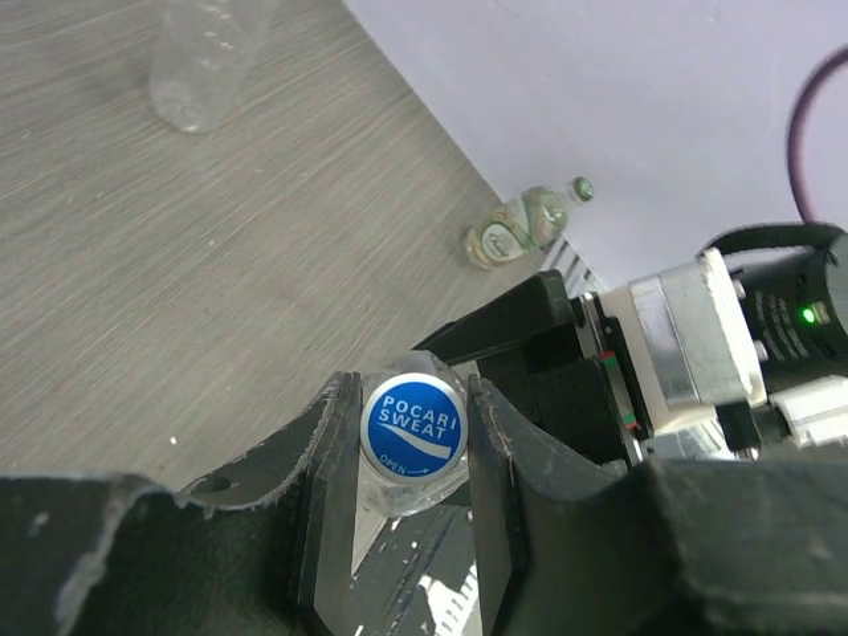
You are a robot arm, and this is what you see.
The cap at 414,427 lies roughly 3.2 centimetres from the fingertips.
